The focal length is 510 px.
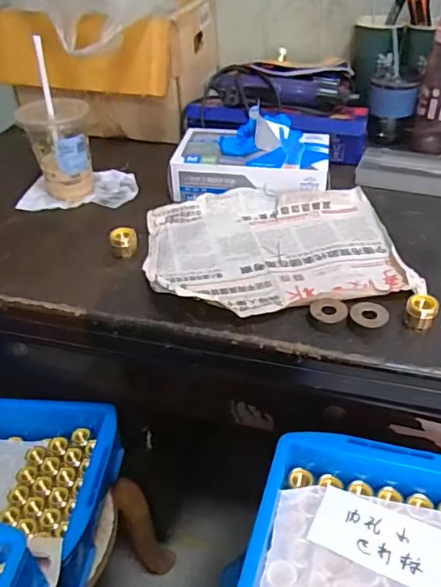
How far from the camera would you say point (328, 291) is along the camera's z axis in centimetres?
58.2

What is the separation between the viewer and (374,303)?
54.0 cm

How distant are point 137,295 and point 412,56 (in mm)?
649

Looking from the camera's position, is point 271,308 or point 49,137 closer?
point 271,308

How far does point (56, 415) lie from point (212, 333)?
0.39 metres

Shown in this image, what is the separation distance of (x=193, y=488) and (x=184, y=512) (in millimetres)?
53

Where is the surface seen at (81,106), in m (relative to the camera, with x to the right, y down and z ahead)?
(-0.192, -0.256, 0.752)

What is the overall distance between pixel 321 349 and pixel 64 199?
45.0 cm

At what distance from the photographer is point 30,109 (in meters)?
0.72

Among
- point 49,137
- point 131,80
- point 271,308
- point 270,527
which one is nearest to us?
point 270,527

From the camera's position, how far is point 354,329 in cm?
52.7

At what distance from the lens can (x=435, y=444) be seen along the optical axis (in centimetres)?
62.7

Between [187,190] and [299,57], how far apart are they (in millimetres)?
435

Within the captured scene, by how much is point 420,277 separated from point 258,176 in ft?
0.89

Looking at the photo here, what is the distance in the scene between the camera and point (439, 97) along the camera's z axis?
0.81m

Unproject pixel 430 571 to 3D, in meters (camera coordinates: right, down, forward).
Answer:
(0.204, 0.271, 0.468)

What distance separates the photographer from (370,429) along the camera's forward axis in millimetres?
663

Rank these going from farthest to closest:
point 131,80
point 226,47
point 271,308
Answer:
point 226,47 → point 131,80 → point 271,308

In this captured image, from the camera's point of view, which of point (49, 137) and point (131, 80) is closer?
point (49, 137)

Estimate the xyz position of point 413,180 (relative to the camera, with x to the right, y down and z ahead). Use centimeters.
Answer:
(29.2, -16.9, 77.9)

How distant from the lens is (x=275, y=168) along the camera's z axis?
28.54 inches

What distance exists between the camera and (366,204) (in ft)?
2.36

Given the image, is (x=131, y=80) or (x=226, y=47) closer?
(x=131, y=80)
